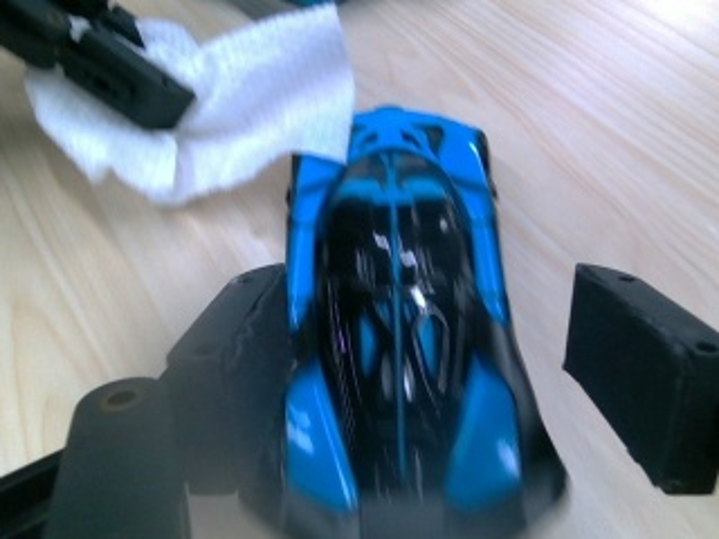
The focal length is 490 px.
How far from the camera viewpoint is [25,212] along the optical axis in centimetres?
19.1

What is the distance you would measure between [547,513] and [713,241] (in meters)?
0.123

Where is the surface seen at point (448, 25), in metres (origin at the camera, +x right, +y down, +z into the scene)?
(0.044, -0.120, 0.238)

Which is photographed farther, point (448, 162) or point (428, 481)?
point (448, 162)

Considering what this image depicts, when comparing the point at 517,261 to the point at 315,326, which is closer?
the point at 315,326

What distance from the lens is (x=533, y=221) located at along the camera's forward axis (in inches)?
6.76

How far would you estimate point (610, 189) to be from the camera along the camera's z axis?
0.581 ft

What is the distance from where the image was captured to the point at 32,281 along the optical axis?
17.3 cm

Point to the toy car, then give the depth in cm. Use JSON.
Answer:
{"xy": [394, 326], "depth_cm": 11.8}

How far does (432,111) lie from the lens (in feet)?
0.675

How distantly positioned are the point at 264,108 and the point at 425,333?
11.3 cm

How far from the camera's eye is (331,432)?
0.110m

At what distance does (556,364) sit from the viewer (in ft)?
0.470

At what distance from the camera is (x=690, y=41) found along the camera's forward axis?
22.1cm

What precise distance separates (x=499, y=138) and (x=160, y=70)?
0.428 feet

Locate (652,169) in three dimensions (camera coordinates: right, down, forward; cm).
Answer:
(11.3, -3.9, 18.1)

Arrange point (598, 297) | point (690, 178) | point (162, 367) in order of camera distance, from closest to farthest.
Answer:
point (598, 297) < point (162, 367) < point (690, 178)

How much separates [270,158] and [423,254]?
85 millimetres
